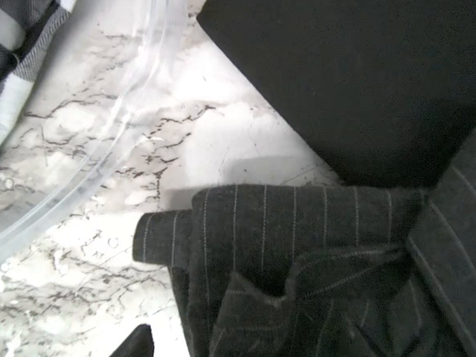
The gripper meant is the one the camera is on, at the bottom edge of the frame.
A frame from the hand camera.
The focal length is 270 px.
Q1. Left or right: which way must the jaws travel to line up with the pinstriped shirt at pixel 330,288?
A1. right

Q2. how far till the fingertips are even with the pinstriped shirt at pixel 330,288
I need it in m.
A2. roughly 0.012 m

